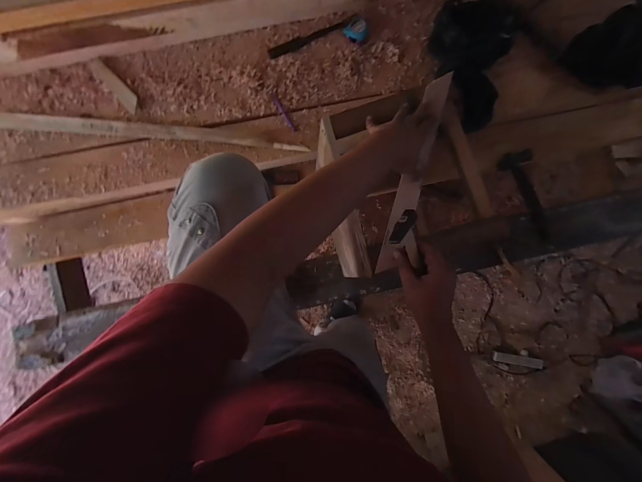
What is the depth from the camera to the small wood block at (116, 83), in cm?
78.1
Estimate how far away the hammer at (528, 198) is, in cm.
82.6
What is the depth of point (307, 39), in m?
0.803
